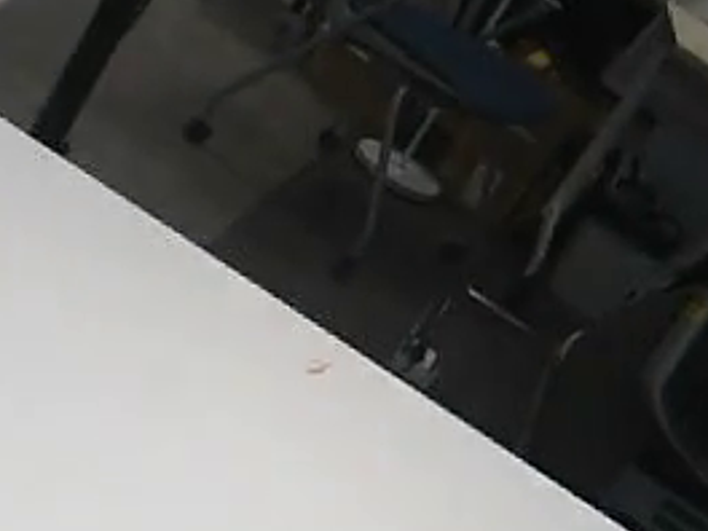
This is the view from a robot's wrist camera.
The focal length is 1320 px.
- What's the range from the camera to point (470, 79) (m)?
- 3.116m.
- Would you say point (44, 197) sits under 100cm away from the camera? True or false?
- True.
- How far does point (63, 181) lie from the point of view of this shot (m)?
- 0.674m.
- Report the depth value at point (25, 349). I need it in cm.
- 53.4cm.
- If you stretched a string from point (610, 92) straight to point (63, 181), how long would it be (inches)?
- 130.1in.
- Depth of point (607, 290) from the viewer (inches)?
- 149.0in.
